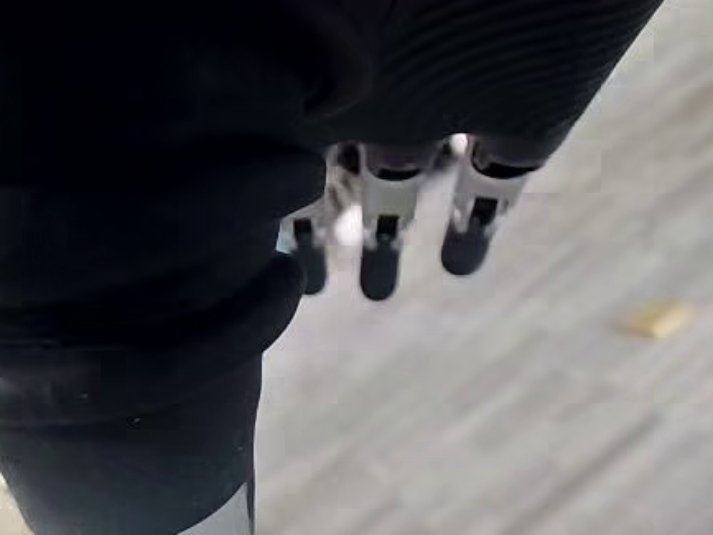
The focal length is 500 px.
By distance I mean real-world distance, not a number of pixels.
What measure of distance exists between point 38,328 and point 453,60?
0.069 m

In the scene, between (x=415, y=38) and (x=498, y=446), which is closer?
(x=415, y=38)

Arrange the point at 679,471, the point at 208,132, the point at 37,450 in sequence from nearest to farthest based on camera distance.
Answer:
the point at 208,132 < the point at 37,450 < the point at 679,471

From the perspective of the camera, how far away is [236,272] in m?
0.068

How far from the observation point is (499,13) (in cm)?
6.8

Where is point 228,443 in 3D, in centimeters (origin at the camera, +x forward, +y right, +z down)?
(8.9, -2.4, 3.3)

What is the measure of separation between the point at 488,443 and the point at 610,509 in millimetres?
293

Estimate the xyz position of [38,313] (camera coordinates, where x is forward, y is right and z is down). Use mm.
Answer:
(62, -41, 6)

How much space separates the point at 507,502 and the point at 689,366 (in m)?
0.412

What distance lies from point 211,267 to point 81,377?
0.023 metres

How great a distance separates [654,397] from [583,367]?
0.179m

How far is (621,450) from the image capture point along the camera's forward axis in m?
0.865

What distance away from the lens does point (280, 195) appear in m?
0.062

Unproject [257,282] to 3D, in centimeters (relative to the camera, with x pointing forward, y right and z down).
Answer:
(7.2, -1.4, 0.2)

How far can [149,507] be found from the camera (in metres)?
0.088

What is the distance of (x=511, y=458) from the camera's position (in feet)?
3.239

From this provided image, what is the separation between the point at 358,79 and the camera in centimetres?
6.7

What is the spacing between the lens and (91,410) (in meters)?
0.065

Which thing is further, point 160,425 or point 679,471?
point 679,471

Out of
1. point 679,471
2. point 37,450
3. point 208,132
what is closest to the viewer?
point 208,132

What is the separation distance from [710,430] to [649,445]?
89mm

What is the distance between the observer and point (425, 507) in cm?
100.2
